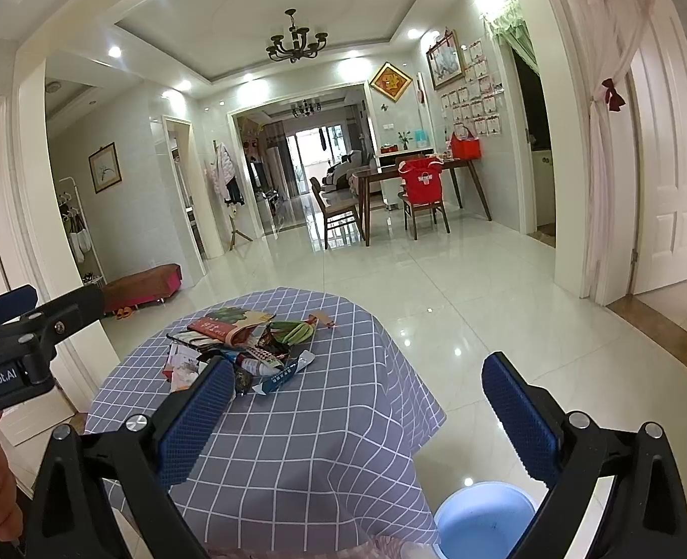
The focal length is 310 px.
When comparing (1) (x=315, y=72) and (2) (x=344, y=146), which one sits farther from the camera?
(2) (x=344, y=146)

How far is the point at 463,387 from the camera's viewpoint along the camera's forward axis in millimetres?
1169

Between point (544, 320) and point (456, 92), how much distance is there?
2.904m

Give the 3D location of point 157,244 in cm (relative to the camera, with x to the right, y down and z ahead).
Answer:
(-213.1, -38.2, 307.2)

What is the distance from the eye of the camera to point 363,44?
3462 millimetres

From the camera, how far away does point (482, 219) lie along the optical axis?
10.552 feet

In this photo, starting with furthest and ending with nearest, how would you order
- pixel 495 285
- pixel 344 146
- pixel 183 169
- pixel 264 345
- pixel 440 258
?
1. pixel 344 146
2. pixel 183 169
3. pixel 440 258
4. pixel 495 285
5. pixel 264 345

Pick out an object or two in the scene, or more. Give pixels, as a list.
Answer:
- blue bucket (483,525)

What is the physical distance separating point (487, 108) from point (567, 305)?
213.4cm

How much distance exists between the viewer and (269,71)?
3728 mm

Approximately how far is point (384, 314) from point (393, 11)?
341.7 cm

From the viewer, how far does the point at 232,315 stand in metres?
0.464

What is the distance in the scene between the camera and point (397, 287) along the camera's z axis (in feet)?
7.139

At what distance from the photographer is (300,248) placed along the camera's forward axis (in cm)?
369.2

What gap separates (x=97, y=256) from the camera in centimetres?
294.2

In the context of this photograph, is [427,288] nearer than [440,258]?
Yes

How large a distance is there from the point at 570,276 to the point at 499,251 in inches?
34.66

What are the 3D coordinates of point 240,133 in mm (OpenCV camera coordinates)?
(-1653, -2277, 4327)
